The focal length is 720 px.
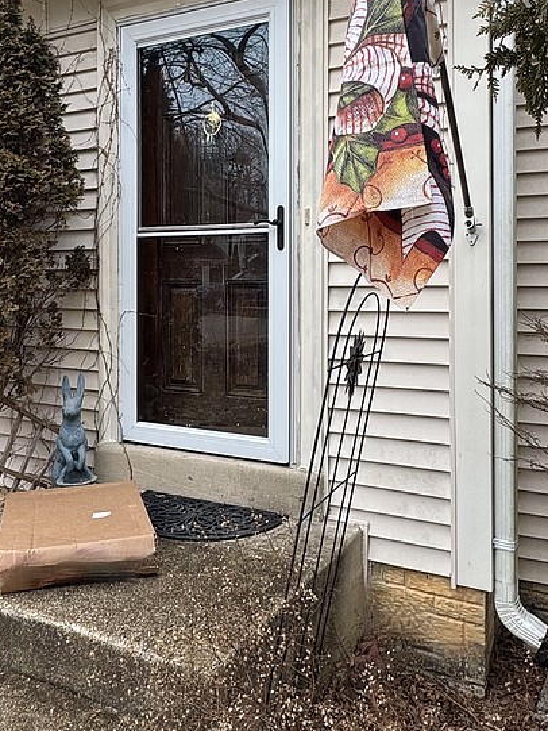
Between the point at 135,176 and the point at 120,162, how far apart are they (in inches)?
4.4

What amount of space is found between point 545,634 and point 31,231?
2654 millimetres

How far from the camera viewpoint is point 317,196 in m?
2.90

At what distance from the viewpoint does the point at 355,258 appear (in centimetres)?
199

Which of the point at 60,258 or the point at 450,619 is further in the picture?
the point at 60,258

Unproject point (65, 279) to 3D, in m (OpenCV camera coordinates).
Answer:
(-1.03, -0.43, 3.47)

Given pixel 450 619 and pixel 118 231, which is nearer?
pixel 450 619

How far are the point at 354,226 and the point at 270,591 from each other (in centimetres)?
119

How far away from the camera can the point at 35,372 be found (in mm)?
3569

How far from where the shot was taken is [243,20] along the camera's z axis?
298 cm

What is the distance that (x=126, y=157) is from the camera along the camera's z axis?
3.31 m

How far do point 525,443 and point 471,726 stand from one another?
3.48ft

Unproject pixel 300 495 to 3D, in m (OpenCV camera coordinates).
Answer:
(0.10, 0.52, 3.05)

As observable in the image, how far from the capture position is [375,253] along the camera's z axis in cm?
200

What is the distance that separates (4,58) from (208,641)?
8.38ft

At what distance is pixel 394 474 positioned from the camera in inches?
114

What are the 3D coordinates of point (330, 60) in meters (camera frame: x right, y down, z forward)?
(0.23, -1.24, 2.84)

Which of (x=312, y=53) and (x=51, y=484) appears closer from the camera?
(x=312, y=53)

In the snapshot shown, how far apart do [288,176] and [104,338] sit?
1.21 m

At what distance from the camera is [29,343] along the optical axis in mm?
3536

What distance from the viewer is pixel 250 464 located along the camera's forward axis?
3.15 metres
